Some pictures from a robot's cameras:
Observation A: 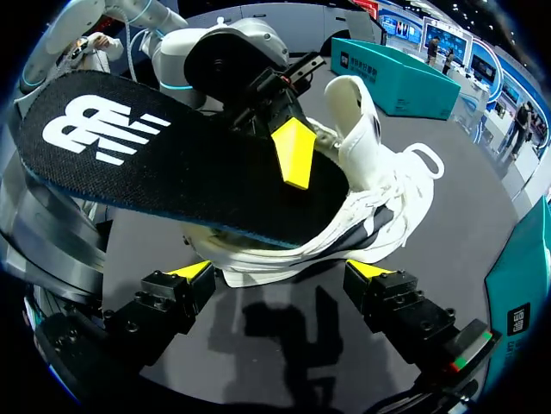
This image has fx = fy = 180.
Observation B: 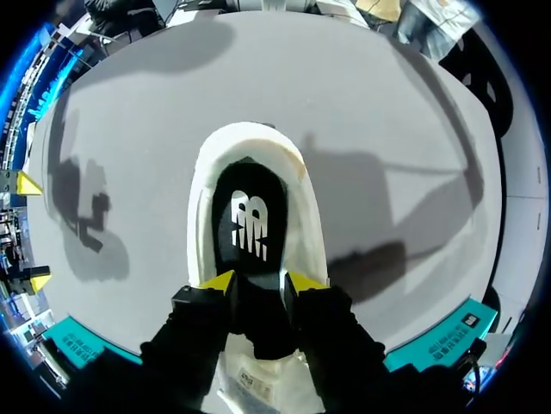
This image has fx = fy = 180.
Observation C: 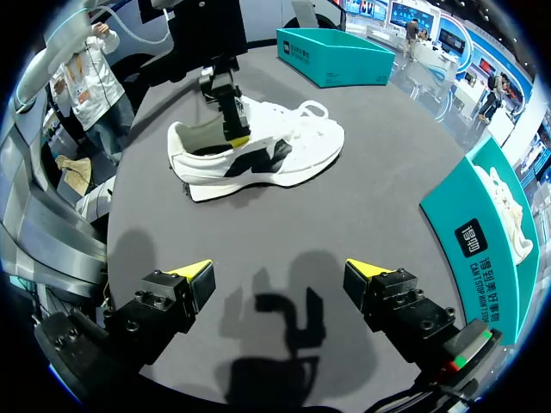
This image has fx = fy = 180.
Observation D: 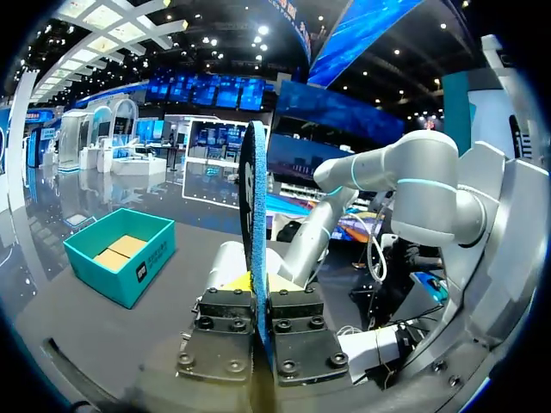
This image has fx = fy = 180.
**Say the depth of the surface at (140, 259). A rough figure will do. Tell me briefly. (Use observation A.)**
Close to 20 cm.

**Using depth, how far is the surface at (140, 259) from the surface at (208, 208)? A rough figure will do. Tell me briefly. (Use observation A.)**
~23 cm

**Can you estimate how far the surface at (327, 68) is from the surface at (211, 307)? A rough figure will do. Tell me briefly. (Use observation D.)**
Roughly 576 cm.

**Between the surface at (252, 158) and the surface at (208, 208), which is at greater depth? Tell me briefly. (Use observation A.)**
Probably the surface at (252, 158).

